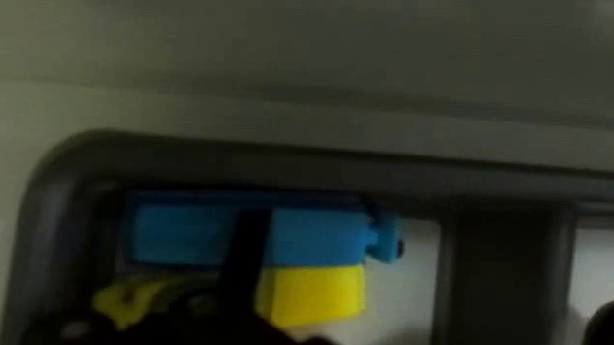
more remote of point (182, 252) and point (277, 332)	point (182, 252)
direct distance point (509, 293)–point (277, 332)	10.2 cm
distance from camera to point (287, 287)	16.4 cm
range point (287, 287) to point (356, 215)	2.3 cm
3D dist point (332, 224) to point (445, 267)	5.5 cm
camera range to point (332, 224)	16.4 cm
